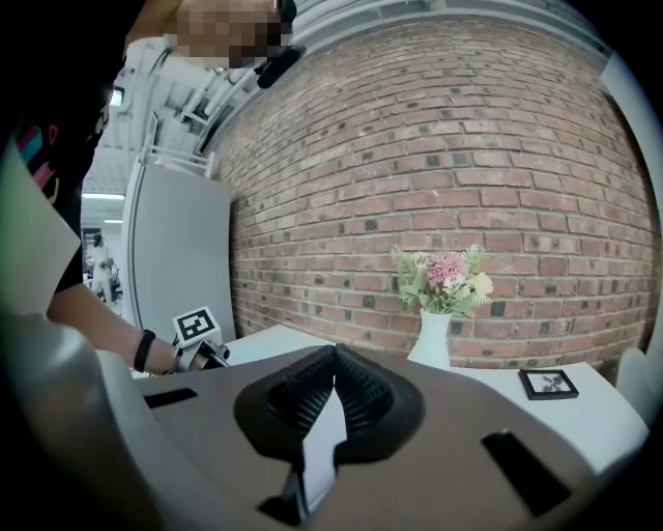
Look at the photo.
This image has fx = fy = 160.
Operator: At what distance from the camera does pixel (214, 173) appear in centimetres?
Robot: 119.8cm
Operator: Nearer to camera: pixel (206, 155), or pixel (329, 212)?
Robot: pixel (329, 212)
Operator: Seen from the camera, which is farther off, pixel (202, 217) or pixel (280, 345)?
Robot: pixel (202, 217)
Operator: Assess if pixel (235, 370) is at a larger distance from the camera than pixel (244, 214).
Robot: no
Operator: How far off is pixel (214, 173) from pixel (235, 370) in centimetres?
Robot: 188.5cm
Operator: need distance pixel (244, 214) to pixel (206, 155)
Measure in centimetres.
Robot: 174.0cm
